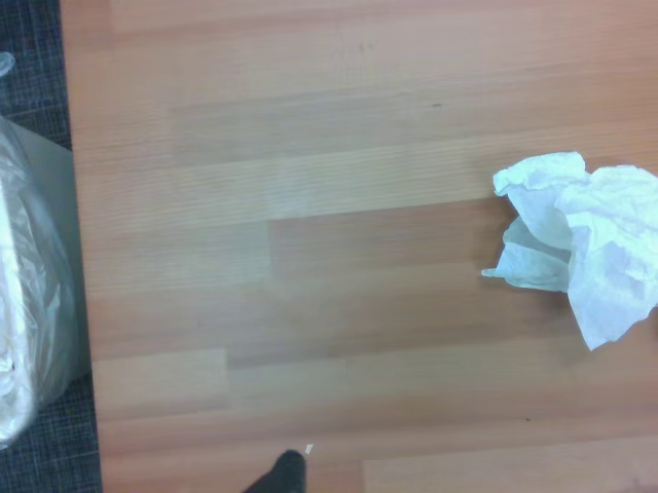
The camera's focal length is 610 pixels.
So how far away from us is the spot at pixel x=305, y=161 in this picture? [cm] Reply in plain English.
Measured from the camera, the spot at pixel x=305, y=161 is 42.6 cm away.

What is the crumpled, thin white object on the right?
a tissue or paper towel

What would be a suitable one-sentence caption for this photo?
A wooden surface seen from above, with items near its left and right sides.

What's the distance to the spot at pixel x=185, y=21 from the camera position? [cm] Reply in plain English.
The distance from the camera to the spot at pixel x=185, y=21 comes out to 43.0 cm.

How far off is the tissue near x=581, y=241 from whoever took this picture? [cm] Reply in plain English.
The z-distance from the camera to the tissue near x=581, y=241 is 37.6 cm.

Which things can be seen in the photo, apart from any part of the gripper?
crumpled tissue, wooden surface, clear plastic-covered item, dark woven fabric

